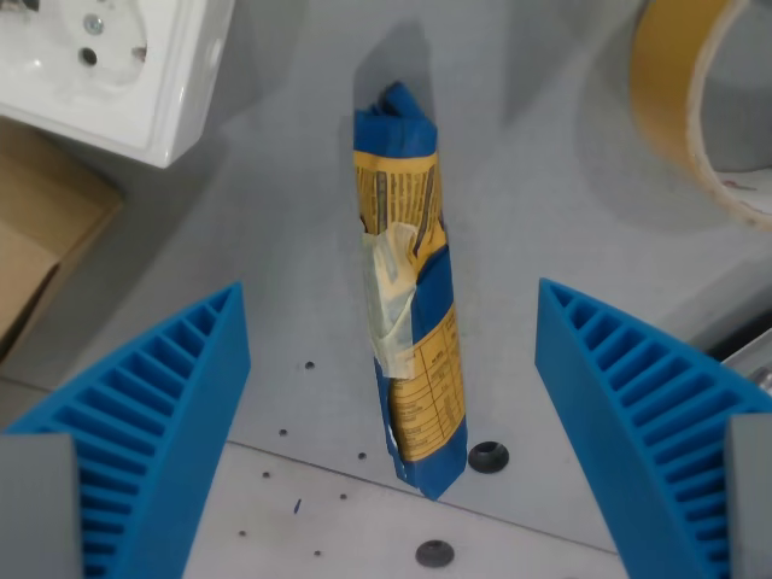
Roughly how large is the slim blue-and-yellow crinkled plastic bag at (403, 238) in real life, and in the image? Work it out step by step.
True size ≈ 15.3 cm
Endpoints: (388, 89), (431, 497)
Size in the image = √((431 − 388)² + (497 − 89)²) = 410 px
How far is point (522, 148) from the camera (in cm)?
25.8
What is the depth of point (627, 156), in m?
0.26
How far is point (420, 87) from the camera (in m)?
0.25
